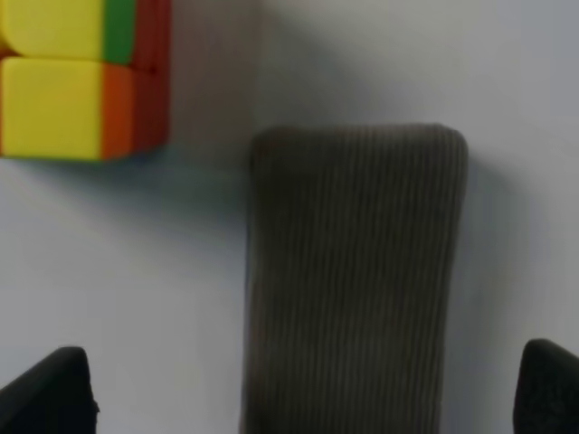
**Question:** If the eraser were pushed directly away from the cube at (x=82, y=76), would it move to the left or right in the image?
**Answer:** right

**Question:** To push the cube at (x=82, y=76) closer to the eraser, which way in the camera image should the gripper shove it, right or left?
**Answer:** right

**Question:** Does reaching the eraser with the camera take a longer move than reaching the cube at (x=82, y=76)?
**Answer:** yes

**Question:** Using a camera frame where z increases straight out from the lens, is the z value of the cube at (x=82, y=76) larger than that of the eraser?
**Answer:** no

